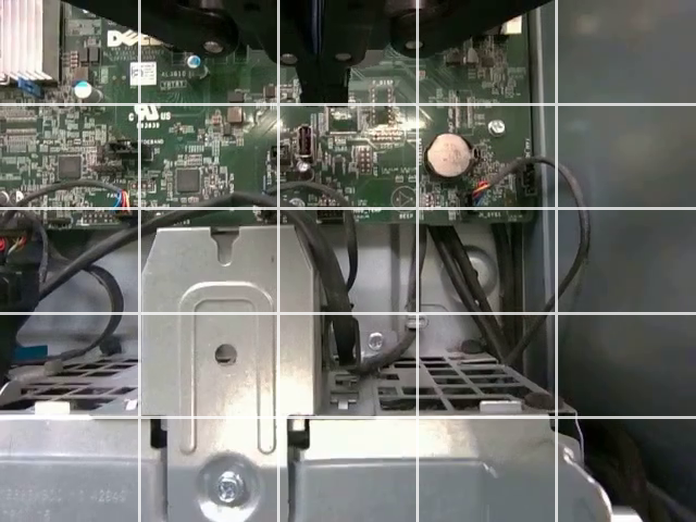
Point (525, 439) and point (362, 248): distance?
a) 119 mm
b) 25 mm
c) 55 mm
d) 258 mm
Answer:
a
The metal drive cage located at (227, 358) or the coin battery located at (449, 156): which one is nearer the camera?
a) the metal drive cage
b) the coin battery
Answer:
a
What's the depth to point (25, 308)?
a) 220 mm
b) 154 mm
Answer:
b
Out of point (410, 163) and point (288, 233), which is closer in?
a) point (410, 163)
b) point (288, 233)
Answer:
b
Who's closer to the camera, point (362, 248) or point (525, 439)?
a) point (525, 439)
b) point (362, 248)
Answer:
a
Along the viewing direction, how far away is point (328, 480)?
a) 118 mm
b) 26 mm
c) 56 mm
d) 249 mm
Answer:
a
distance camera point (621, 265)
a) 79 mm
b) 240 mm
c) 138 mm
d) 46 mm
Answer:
c
